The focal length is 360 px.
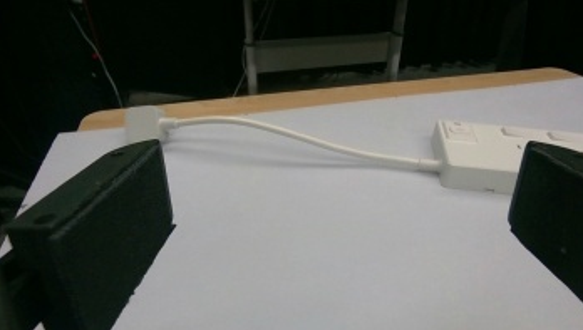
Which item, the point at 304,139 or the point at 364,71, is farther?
the point at 364,71

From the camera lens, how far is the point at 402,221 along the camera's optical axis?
0.284 m

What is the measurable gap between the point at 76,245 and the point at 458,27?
109.32 inches

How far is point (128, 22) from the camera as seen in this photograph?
1846mm

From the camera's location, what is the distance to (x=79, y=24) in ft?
5.659

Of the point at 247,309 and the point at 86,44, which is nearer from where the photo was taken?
the point at 247,309

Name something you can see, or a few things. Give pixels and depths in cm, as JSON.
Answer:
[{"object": "strip", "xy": [496, 143], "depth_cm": 33.7}]

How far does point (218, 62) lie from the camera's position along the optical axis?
6.546 ft

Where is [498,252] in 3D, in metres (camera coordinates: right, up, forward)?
(0.151, -0.064, 0.254)

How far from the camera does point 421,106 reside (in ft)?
1.531

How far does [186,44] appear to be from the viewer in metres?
1.908

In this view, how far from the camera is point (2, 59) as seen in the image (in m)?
1.141

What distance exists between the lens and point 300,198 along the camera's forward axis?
0.311 meters

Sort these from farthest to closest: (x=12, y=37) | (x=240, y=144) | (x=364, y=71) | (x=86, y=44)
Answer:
(x=364, y=71)
(x=86, y=44)
(x=12, y=37)
(x=240, y=144)

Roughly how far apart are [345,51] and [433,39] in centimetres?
107.0

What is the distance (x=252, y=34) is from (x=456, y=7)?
1.506 meters

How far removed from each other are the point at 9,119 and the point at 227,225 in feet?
4.202

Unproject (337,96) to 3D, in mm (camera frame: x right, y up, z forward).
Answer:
(67, 99, 526)
